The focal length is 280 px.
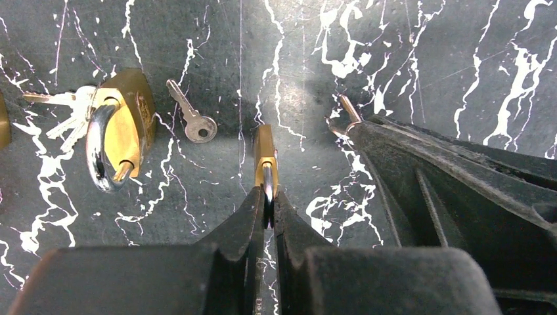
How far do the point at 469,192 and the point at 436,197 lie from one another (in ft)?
0.045

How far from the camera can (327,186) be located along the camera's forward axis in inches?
8.57

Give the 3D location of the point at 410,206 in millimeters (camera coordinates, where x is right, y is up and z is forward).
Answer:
(63, -21, 130)

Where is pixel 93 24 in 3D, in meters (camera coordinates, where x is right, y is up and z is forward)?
(-0.093, 0.070, 0.145)

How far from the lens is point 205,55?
0.525 ft

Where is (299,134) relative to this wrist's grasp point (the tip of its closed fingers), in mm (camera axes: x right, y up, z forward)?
(20, 35, 43)

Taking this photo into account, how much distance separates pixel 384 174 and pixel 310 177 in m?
0.079

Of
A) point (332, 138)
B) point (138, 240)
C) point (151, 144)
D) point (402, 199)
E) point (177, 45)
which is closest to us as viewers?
point (402, 199)

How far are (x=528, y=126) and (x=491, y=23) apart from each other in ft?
0.312

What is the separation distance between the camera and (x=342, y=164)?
21.0cm

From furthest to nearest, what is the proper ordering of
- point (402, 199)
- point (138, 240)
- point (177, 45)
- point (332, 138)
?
point (138, 240), point (332, 138), point (177, 45), point (402, 199)

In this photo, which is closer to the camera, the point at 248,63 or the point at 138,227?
the point at 248,63

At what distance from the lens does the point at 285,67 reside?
0.555 ft

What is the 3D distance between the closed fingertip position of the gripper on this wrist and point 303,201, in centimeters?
7.9

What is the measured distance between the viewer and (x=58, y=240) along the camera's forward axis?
8.27 inches

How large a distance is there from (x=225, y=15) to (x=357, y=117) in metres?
0.103

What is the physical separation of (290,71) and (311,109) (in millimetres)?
29

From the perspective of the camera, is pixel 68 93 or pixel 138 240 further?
pixel 138 240

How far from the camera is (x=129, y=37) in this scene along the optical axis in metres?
0.150

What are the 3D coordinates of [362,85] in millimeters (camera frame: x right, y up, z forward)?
(57, 48, 181)

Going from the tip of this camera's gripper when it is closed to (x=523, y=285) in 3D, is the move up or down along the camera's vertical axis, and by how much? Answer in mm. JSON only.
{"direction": "down", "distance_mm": 23}

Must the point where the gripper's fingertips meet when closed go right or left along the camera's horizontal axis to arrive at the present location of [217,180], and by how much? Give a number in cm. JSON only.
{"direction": "left", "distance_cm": 3.8}

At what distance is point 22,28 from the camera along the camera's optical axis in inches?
5.60

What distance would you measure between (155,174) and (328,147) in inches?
4.76

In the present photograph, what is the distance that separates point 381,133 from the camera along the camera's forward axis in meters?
0.130

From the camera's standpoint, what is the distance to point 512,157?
0.108 m

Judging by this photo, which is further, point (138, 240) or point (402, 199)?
point (138, 240)
